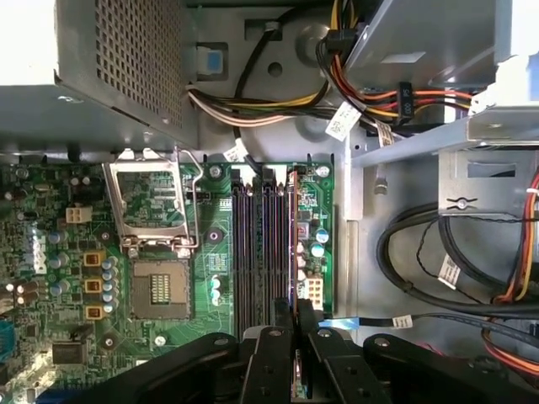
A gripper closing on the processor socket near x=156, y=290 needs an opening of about 0.039 metres.
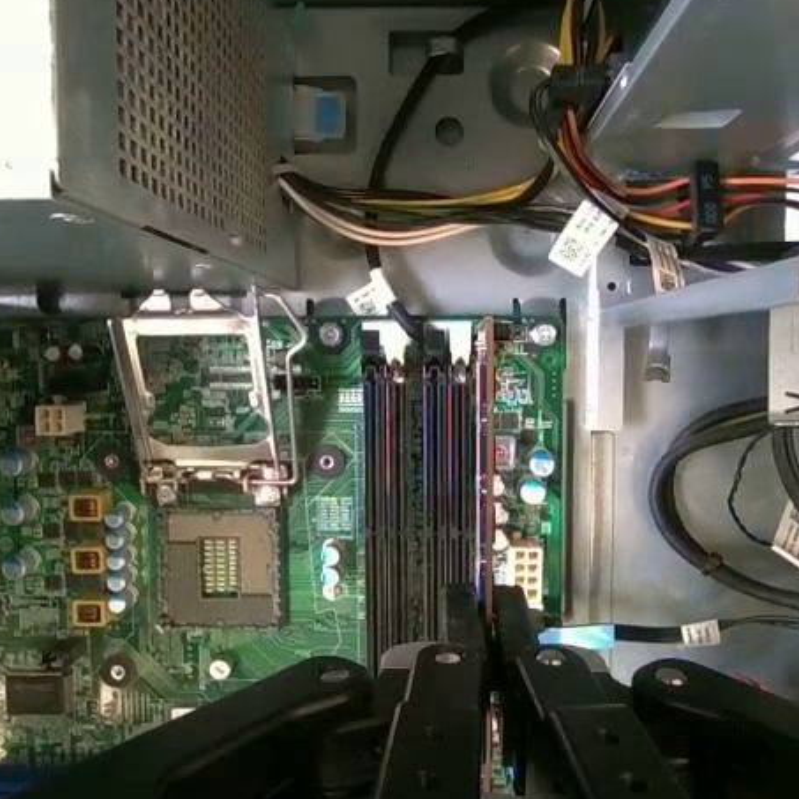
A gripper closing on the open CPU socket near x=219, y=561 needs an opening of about 0.039 metres.
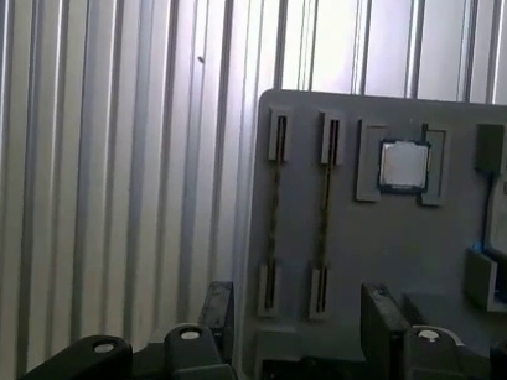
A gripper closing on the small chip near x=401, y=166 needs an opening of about 0.034 metres.
